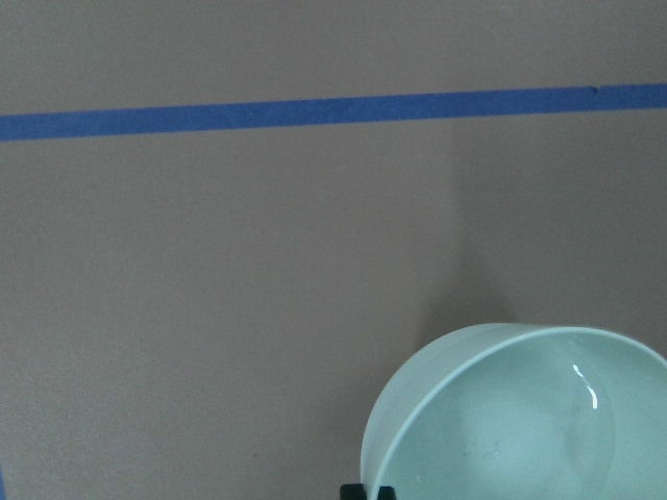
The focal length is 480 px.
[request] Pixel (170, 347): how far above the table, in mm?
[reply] Its height is 0 mm.
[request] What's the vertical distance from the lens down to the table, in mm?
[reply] The camera is at 202 mm.
